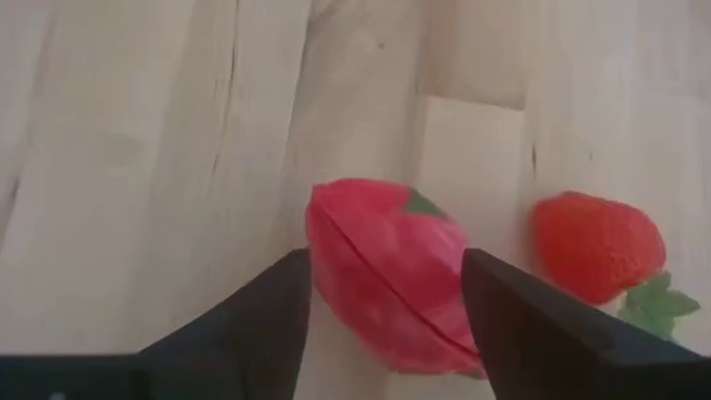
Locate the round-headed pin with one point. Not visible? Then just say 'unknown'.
unknown
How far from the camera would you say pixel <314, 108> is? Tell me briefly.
The camera sees pixel <314, 108> at a depth of 6.5 inches.
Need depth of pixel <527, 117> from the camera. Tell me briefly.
In this image, the depth of pixel <527, 117> is roughly 6.7 inches.
